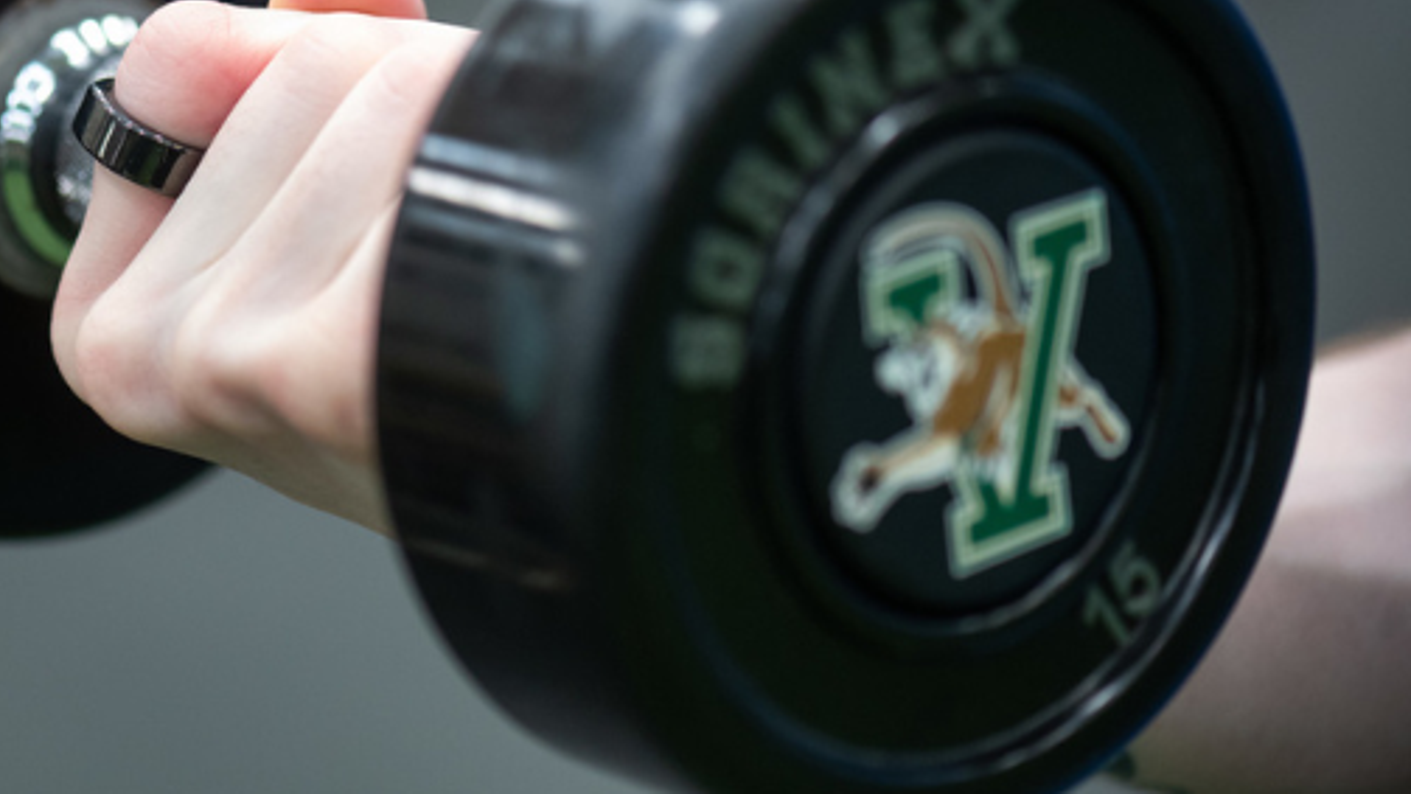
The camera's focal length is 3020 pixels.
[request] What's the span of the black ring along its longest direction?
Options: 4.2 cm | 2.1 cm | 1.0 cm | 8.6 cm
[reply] 2.1 cm
